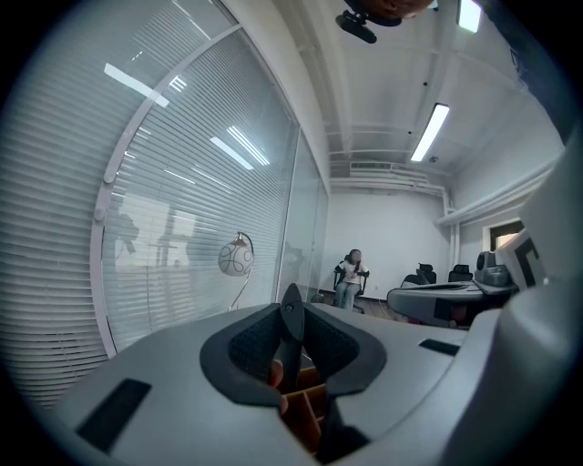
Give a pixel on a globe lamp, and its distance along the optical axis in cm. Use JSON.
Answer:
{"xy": [235, 259], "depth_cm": 43.9}

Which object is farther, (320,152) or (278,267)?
(320,152)

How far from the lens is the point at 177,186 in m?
0.390

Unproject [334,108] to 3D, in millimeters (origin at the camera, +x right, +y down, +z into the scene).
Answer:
(781, -2231, 1899)

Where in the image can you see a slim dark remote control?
(291, 301)

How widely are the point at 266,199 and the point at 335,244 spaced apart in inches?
99.23

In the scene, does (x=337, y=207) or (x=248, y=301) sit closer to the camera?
(x=248, y=301)

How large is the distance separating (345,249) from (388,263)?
1076 millimetres

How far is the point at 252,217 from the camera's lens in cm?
79.8

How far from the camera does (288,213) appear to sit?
1.199m

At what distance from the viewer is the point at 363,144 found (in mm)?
2463

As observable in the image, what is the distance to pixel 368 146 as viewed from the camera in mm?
2478

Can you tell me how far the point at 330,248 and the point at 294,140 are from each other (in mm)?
2410

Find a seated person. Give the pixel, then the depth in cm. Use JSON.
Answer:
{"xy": [351, 281], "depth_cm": 225.7}

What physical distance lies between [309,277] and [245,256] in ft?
5.834

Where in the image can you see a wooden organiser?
[309, 410]

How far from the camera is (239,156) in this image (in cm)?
64.3

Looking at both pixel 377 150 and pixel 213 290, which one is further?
pixel 377 150

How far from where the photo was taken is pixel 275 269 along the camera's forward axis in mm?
1093

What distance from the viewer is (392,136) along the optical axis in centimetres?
202.3

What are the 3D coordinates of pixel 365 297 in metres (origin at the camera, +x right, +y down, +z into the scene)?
(1.706, 1.469, 2.754)
